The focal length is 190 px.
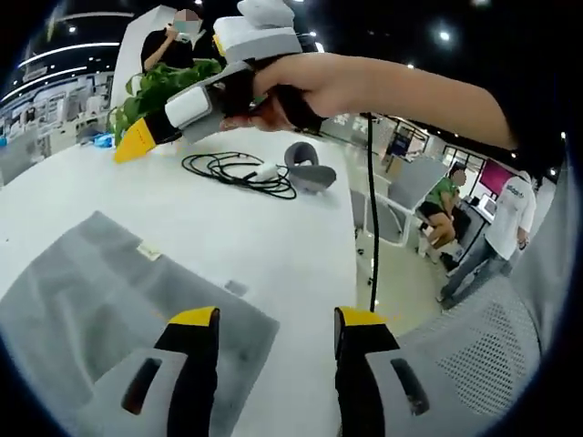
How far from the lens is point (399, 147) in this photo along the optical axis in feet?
15.995

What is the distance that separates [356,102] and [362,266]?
5.215ft

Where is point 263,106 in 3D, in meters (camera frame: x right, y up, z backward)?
(-0.019, 0.108, -0.157)

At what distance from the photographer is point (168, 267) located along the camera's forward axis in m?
0.194

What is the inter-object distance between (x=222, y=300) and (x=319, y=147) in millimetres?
1115

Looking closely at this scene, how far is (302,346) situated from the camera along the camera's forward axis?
163 millimetres

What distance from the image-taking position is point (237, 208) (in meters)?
0.338

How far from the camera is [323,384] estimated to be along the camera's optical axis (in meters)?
0.130

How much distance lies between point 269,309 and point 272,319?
12mm

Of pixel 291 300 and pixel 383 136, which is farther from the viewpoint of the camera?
pixel 383 136

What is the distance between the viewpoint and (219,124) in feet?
0.445

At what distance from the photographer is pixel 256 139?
870mm

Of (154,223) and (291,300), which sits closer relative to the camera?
(291,300)

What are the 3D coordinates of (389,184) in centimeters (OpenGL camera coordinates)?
(82.0, 29.5, -133.2)

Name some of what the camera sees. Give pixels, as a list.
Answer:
- towel (109,300)

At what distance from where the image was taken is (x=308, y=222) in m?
0.360

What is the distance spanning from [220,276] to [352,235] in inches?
10.16
